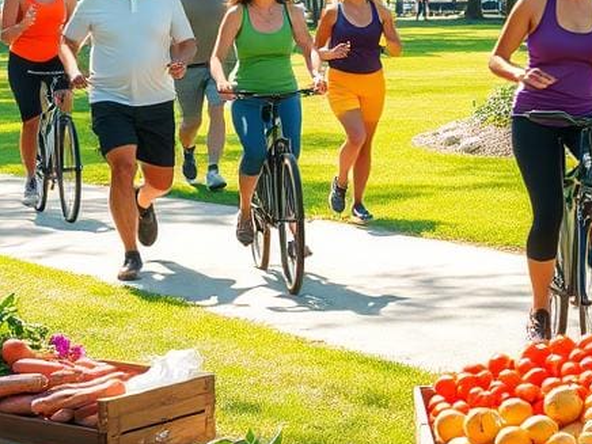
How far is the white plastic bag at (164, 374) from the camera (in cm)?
611.3
